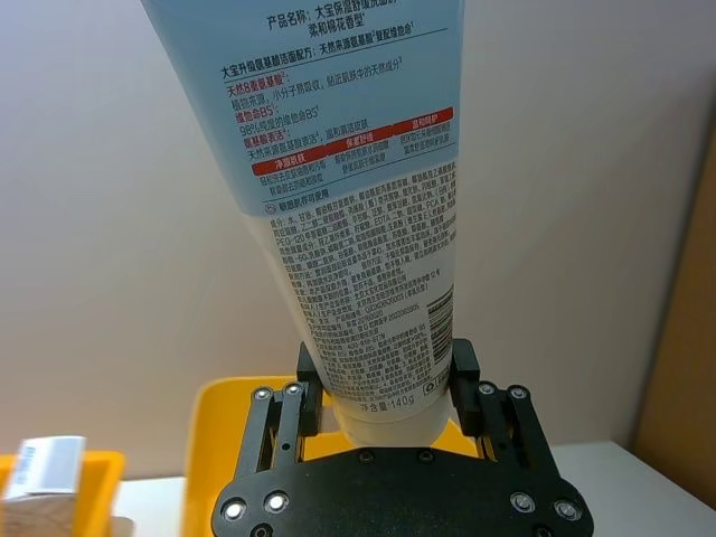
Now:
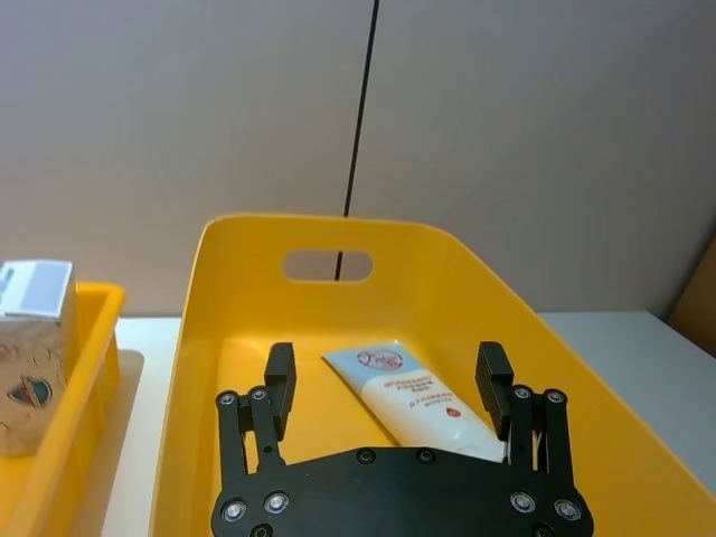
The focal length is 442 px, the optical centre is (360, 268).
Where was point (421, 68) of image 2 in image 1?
hidden
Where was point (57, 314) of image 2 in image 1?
[71, 490]
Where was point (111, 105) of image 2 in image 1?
[126, 291]
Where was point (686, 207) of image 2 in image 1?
[624, 341]
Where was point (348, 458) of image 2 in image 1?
on the gripper
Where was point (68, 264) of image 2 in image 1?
[79, 437]
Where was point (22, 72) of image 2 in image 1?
[58, 271]
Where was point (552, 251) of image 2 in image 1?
hidden
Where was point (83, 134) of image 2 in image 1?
[100, 316]
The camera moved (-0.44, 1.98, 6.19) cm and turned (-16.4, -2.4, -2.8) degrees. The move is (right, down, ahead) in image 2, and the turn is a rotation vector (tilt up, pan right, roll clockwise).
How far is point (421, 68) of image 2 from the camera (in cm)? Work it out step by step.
Match in image 1: hidden, so can't triangulate
Depth by eye ≈ 35.7 cm
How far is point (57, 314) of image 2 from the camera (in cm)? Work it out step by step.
Match in image 1: (71, 490)
Lens distortion: small
Corrected for the turn = (71, 490) rotated by (16.4, 2.4, 2.8) degrees = (114, 333)
Disparity in x = 114 − 57 = 57 px
Pixels from centre = 114 − 360 = -246 px
Depth = (focal length × move right − pixels from centre × move ahead) / disparity = (442 × (-0.44) − (-246) × 6.19) / 57 = (-194.48 − (-1522.74)) / 57 = 1328.26 / 57 = 23.3 cm
